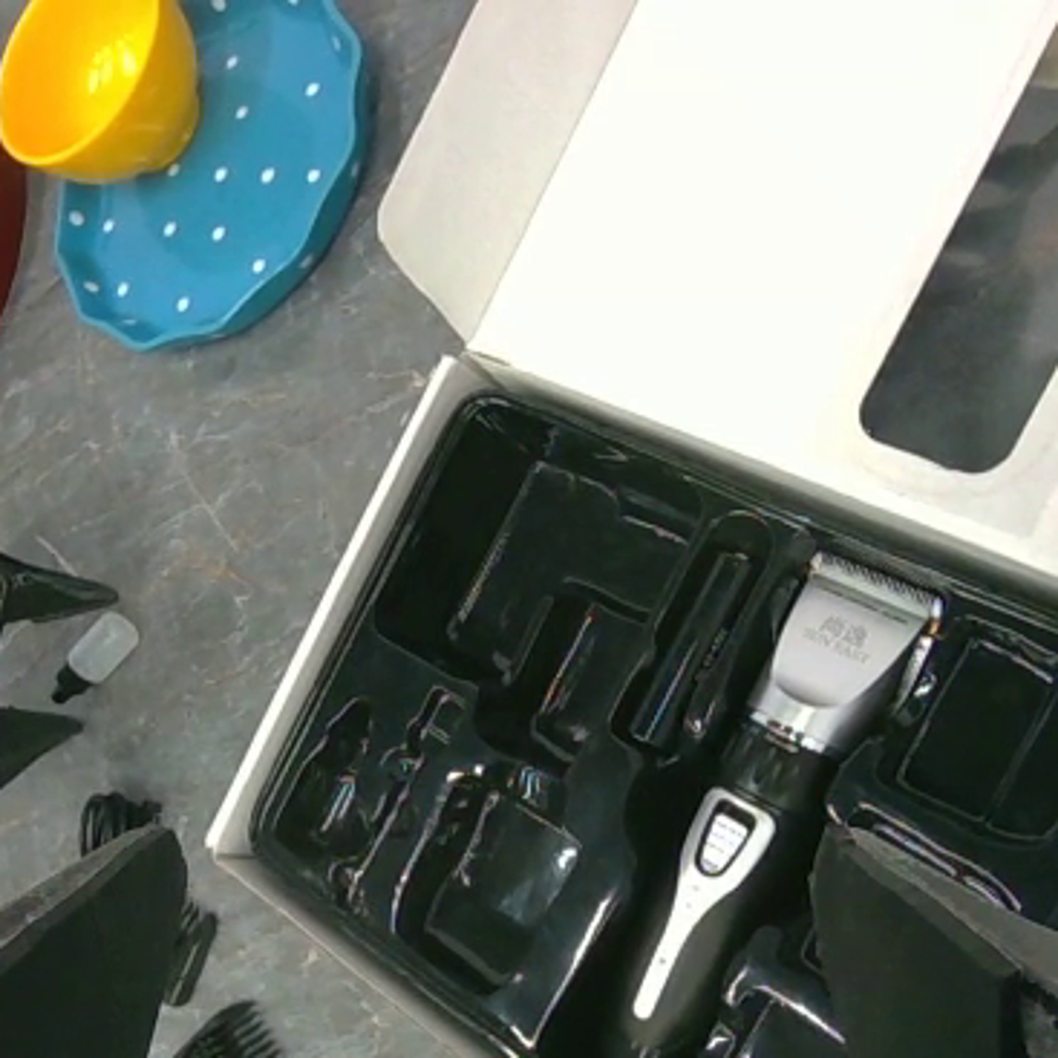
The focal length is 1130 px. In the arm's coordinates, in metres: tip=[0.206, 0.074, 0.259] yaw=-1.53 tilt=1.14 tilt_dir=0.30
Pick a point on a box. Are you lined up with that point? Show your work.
Box: pixel (678, 214)
Where the gripper would land if lowered straight down: (883, 896)
Offset right in the image ≈ -0.036 m
Offset up in the image ≈ 0.218 m
Image right, in the arm's axes = (cos(yaw), sin(yaw)) = (cos(-1.53), sin(-1.53)) = (0.041, -0.999)
Image up, in the arm's axes = (-sin(yaw), cos(yaw)) = (0.999, 0.041)
Move = offset right × image right + offset up × image up = -0.036 × (0.041, -0.999) + 0.218 × (0.999, 0.041) = (0.216, 0.045) m
New position = tip + move = (0.206, 0.074) + (0.216, 0.045) = (0.422, 0.119) m
Length of the move = √(0.216² + 0.045²) = 0.221 m
Lined up (within 0.02 m)? 0.221 ≥ 0.02, so no
